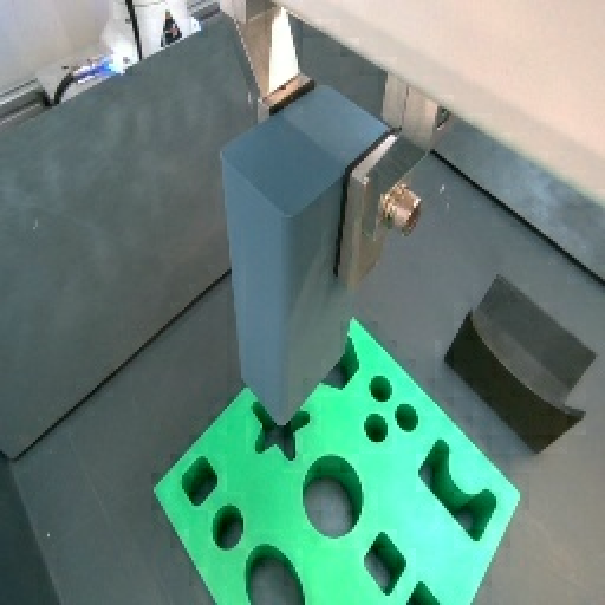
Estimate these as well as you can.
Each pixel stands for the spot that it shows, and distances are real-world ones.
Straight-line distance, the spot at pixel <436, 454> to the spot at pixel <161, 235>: 35.4 centimeters.
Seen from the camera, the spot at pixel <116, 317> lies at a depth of 41.6 centimeters.
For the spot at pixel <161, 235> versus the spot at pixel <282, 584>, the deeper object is the spot at pixel <161, 235>.
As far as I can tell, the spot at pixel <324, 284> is 14.1 centimeters from the camera.
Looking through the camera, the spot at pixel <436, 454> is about 35.8 centimeters away.
